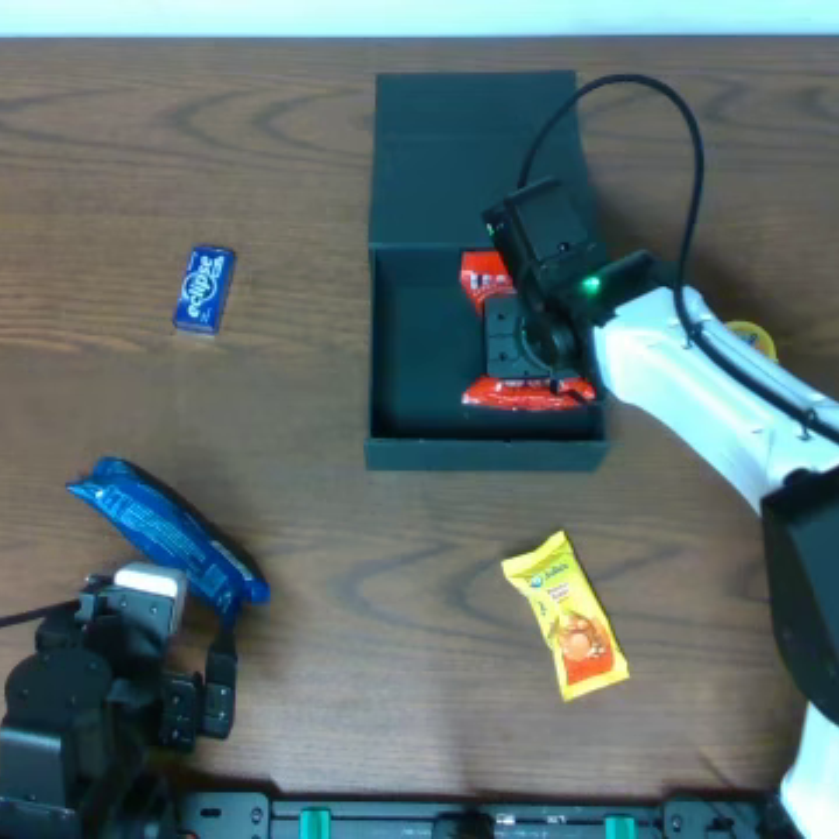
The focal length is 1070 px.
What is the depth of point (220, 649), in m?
0.725
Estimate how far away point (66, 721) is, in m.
0.567
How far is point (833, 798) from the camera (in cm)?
60.8
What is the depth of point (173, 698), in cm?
69.9
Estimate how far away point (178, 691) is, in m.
0.695
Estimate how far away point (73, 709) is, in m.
0.574
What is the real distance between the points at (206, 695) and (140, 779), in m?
0.069
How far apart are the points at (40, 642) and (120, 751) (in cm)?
11.5
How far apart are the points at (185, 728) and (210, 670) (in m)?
0.041
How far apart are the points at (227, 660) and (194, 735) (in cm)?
5.6
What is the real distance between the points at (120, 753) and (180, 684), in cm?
5.9
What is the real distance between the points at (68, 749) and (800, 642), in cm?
38.1
